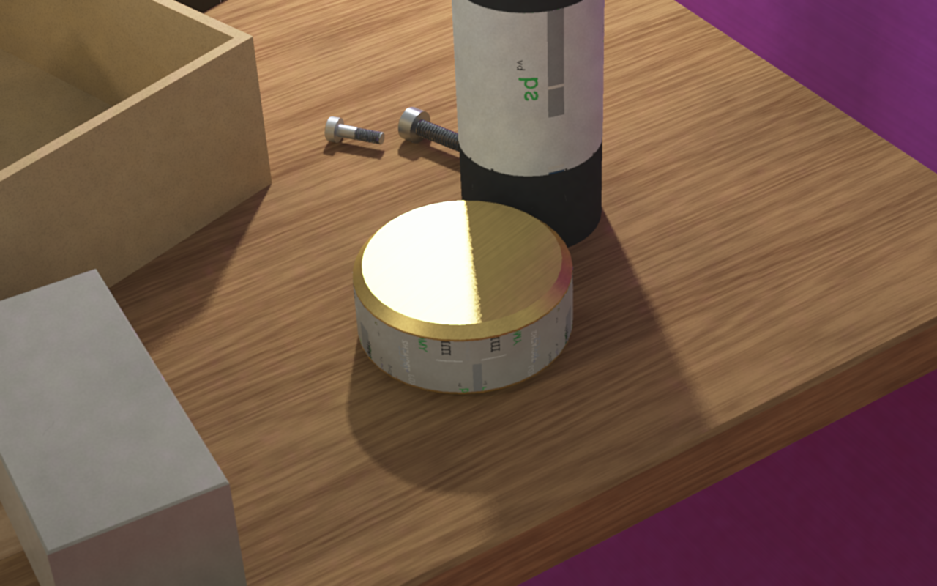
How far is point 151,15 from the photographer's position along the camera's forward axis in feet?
2.549

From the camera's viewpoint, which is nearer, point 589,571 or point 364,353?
point 364,353

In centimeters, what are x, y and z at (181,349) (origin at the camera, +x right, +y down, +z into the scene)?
(-11.4, 2.2, 70.6)

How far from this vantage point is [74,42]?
833 millimetres

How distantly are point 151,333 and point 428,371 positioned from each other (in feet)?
0.398

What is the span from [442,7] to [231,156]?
18.8 cm

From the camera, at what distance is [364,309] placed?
26.57 inches

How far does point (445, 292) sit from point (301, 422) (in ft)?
0.239

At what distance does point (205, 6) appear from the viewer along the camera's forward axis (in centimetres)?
90.9

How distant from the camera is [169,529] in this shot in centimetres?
57.3

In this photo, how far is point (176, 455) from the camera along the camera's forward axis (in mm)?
585

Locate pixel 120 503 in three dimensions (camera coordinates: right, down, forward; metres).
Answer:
(-0.111, 0.067, 0.569)

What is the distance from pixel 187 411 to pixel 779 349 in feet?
0.752

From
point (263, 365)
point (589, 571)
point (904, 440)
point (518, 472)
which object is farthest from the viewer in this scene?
point (589, 571)

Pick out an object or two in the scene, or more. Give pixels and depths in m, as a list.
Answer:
- bolt (356, 133): 0.806 m

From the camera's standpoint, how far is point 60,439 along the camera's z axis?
593 mm

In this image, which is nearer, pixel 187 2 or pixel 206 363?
pixel 206 363

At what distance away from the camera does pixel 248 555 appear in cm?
61.9
